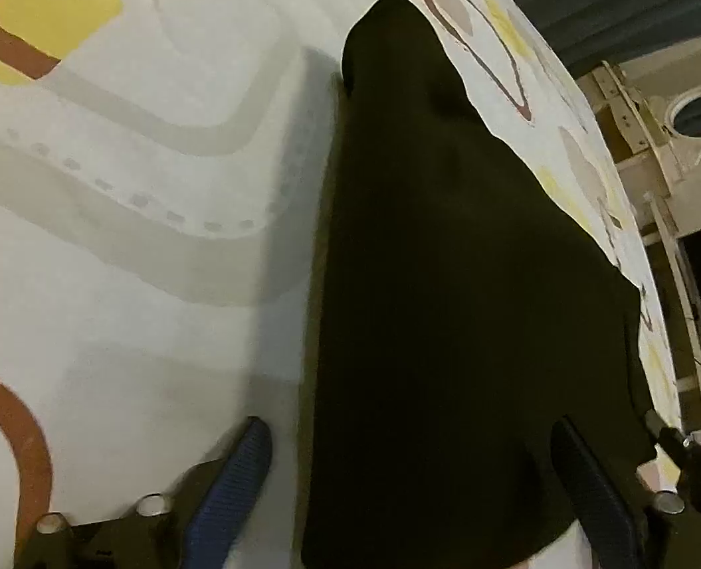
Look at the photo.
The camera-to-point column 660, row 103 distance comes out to 2184 mm.
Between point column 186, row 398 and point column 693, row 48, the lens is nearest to point column 186, row 398.
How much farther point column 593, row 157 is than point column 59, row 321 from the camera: 719 mm.
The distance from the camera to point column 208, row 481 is 83 mm.
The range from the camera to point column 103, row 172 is 107 mm.
